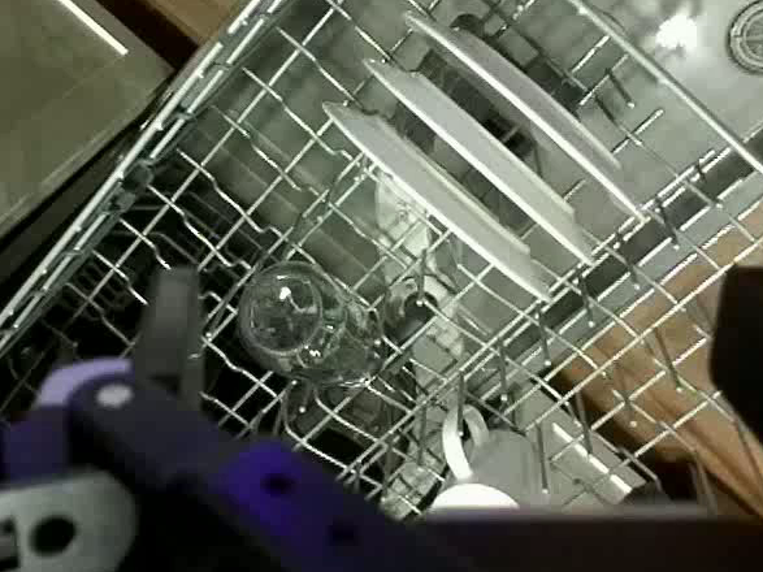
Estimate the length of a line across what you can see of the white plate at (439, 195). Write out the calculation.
Real size ~ 17.4 cm
Edges: (340, 104), (546, 292)
Apparent size = sqrt((546 - 340)**2 + (292 - 104)**2) = 279 px
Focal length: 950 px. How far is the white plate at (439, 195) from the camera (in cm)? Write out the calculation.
Distance from the camera = focal length * real size / apparent size = 950 * 17.4 / 279 = 59.2 cm
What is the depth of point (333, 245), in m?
0.77
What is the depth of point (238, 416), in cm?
84.3
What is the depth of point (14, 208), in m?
0.83
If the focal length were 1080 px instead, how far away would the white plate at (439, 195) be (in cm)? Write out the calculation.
Distance from the camera = focal length * real size / apparent size = 1080 * 17.4 / 279 = 67.4 cm
